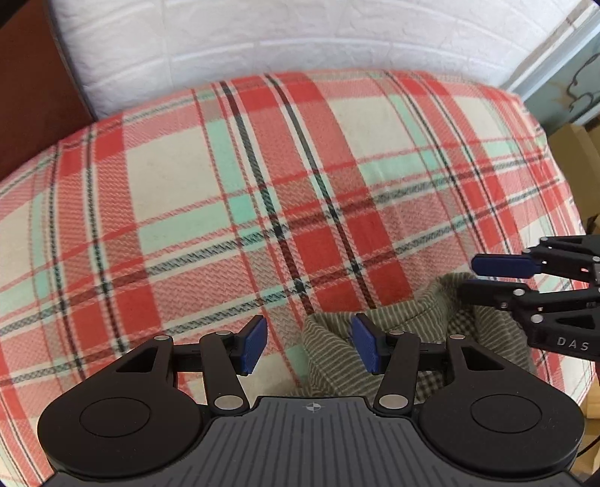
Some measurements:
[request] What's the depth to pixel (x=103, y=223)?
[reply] 18.9cm
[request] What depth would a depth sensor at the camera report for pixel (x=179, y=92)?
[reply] 23.2cm
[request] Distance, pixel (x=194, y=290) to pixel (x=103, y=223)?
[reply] 10.2cm
